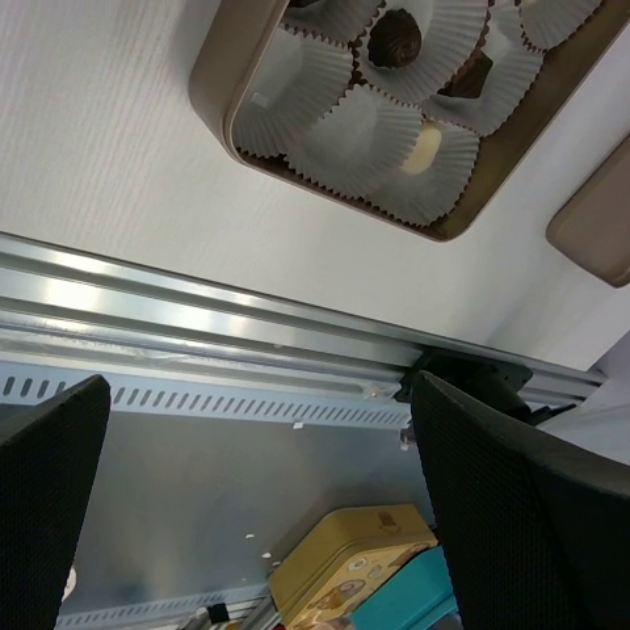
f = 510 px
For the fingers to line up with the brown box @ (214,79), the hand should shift 2.0 cm left.
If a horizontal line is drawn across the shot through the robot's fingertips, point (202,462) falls below it.
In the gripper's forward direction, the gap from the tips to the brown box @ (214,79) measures 15.4 cm.
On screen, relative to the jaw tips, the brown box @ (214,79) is higher.
